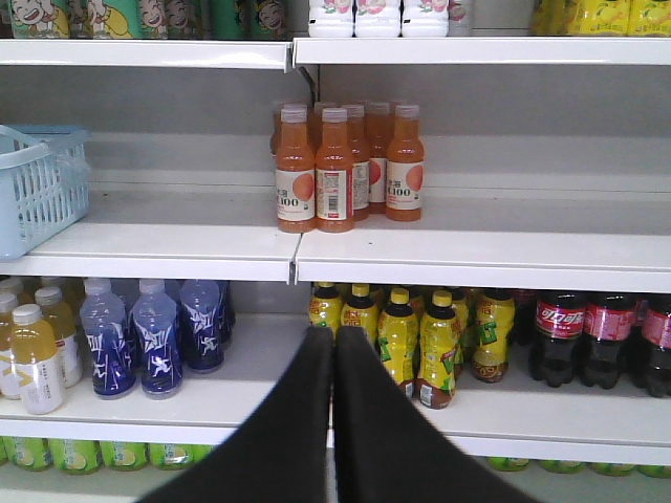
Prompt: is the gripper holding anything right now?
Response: nothing that i can see

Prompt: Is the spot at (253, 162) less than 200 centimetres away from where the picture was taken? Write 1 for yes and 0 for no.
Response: 1

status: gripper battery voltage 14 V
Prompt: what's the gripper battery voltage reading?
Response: 14 V

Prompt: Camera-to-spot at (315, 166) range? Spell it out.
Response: eighty-three centimetres

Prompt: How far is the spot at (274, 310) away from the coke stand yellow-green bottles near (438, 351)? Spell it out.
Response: forty-six centimetres

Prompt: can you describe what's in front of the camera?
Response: it's a set of white shelves stocked with groups of bottles in different colours, including orange-red, yellow, dark blue and dark cola ones. there's a light blue basket on the left, and a dark, blurry shape sticks up in front of the shelves.

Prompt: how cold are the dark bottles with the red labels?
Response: i can't tell their temperature from a photo.

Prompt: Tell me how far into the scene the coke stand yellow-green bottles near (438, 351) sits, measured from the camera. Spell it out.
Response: eighty-five centimetres

